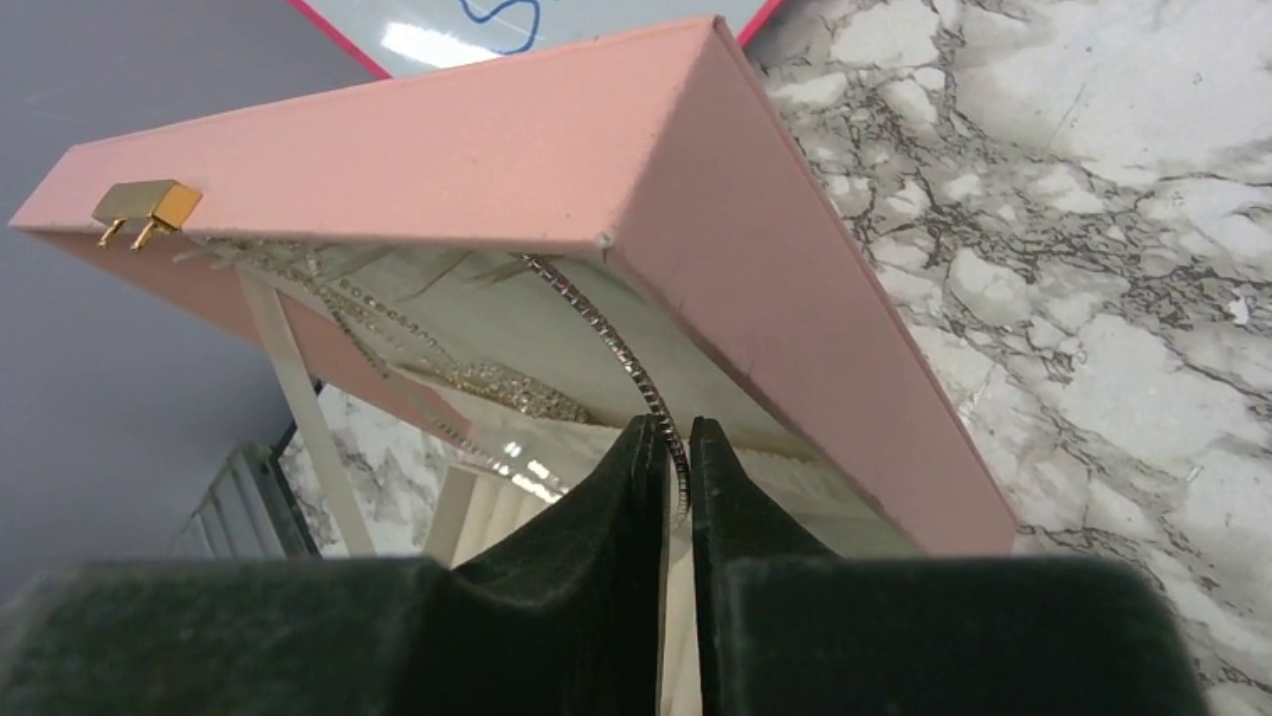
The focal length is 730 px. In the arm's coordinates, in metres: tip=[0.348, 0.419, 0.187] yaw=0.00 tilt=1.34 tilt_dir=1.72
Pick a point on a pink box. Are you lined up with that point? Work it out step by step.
Pink box: pixel (599, 152)
Going straight down, the gripper lands at: (679, 432)
Error right in the image ≈ 0.044 m, ignoring height (the point only appears left of the landing spot because of the viewpoint)
Error up in the image ≈ 0.001 m
Image right, in the arm's axes = (cos(yaw), sin(yaw)) = (cos(0.00), sin(0.00)) = (1.000, 0.000)
Image up, in the arm's axes = (-sin(yaw), cos(yaw)) = (0.000, 1.000)
Move = error right * image right + error up * image up = 0.044 * (1.000, 0.000) + 0.001 * (0.000, 1.000) = (0.044, 0.001) m
Goal = tip + move = (0.348, 0.419) + (0.044, 0.001) = (0.392, 0.420) m
Length of the move = sqrt(0.044^2 + 0.001^2) = 0.044 m
Lined up (within 0.02 m)? 0.044 >= 0.02, so no
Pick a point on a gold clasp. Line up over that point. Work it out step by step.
Gold clasp: pixel (153, 202)
Going straight down, the gripper lands at: (679, 432)
Error right in the image ≈ -0.049 m
Error up in the image ≈ 0.027 m
Image right, in the arm's axes = (cos(yaw), sin(yaw)) = (cos(0.00), sin(0.00)) = (1.000, 0.000)
Image up, in the arm's axes = (-sin(yaw), cos(yaw)) = (0.000, 1.000)
Move = error right * image right + error up * image up = -0.049 * (1.000, 0.000) + 0.027 * (0.000, 1.000) = (-0.049, 0.027) m
Goal = tip + move = (0.348, 0.419) + (-0.049, 0.027) = (0.299, 0.446) m
Length of the move = sqrt((-0.049)^2 + 0.027^2) = 0.056 m
Lined up to begin with (within 0.02 m)? 0.056 >= 0.02, so no
